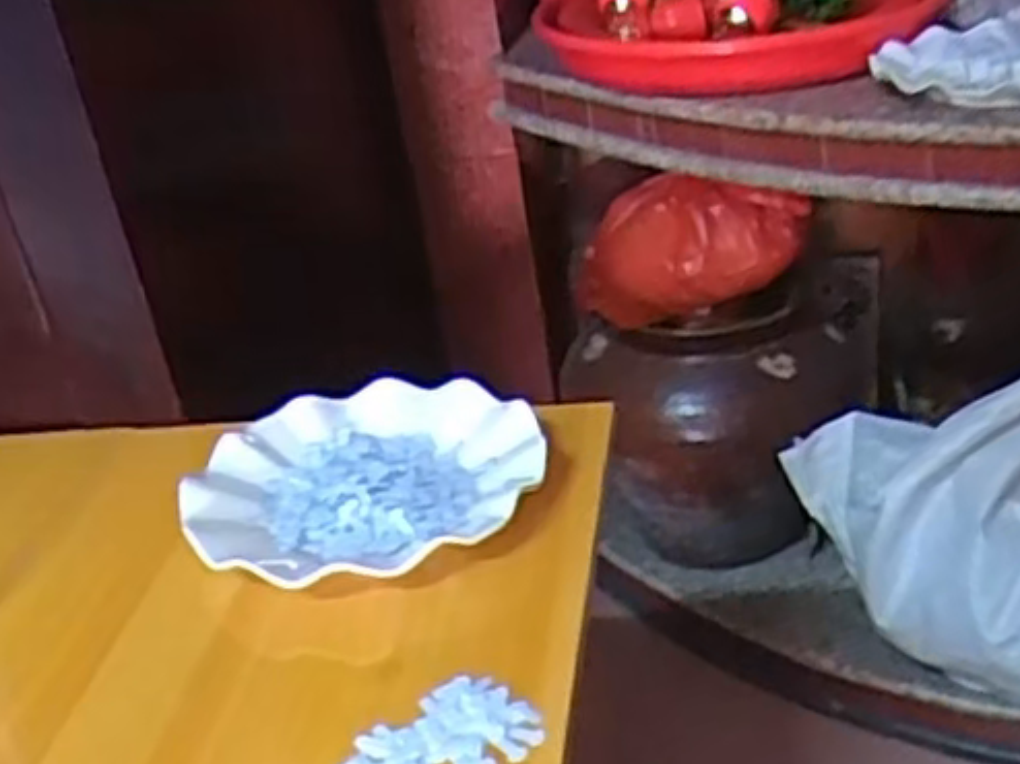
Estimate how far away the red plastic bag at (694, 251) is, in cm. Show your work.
Edge pixels: (583, 252), (801, 251)
Actual size ≈ 20.5 cm
Size in the image = √((801 − 583)² + (252 − 251)²) = 218 px
Focal length ≈ 1270 px
Distance from the camera = focal length × actual size ÷ size in the image = 1270 × 20.5 ÷ 218 = 119.4 cm
